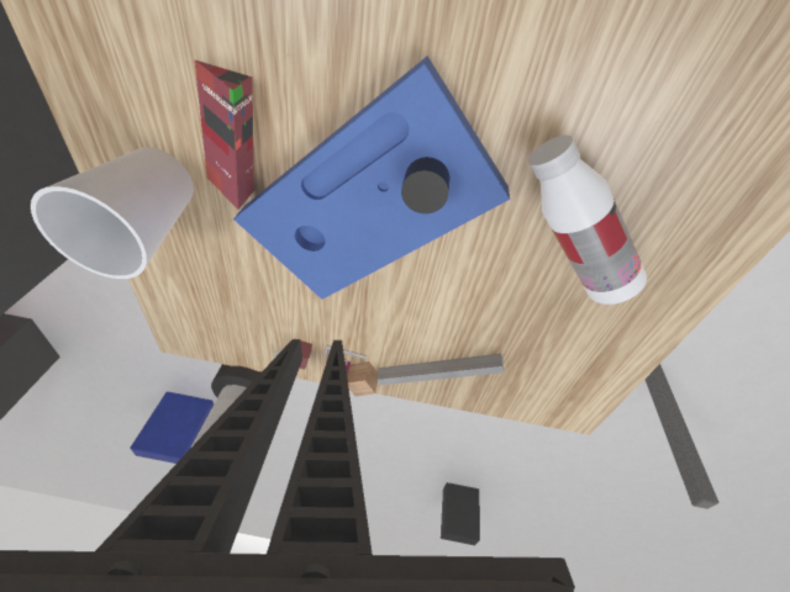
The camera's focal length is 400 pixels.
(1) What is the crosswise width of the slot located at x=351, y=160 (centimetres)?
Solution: 2.2 cm
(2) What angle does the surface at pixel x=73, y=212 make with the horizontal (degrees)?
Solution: 83 degrees
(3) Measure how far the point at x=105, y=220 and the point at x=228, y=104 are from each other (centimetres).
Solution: 15.5 cm
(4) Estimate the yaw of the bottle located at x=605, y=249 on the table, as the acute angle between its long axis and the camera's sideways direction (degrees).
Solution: 53 degrees
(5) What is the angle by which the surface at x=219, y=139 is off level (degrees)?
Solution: 38 degrees
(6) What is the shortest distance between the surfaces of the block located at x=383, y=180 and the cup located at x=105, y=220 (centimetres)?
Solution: 4.2 cm
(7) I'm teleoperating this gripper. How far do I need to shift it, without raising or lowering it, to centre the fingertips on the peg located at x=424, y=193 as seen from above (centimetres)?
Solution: 3.4 cm
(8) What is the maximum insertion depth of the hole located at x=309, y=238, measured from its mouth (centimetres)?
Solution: 1.2 cm
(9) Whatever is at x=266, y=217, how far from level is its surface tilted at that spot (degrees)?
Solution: 0 degrees
